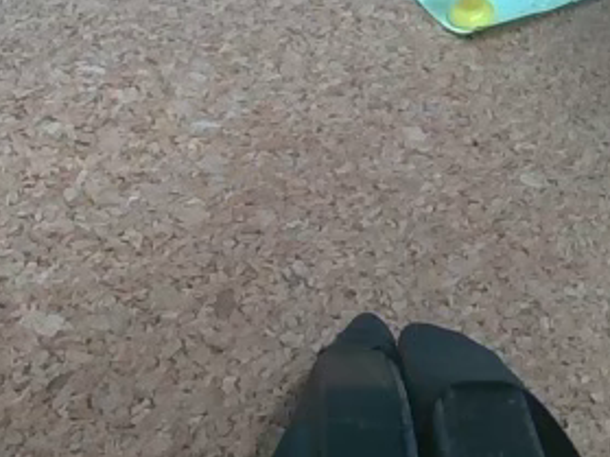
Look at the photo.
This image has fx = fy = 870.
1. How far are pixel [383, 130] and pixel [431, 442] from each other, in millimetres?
Around 67 mm.
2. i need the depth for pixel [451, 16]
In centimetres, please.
Roughly 15.0 cm from the viewpoint.
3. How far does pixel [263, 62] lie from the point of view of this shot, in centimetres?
That's 13.8 cm.
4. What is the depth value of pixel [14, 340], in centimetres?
Pixel [14, 340] sits about 10.1 cm away.
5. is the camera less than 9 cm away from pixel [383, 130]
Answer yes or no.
No
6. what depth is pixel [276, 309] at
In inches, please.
Approximately 4.3 in.
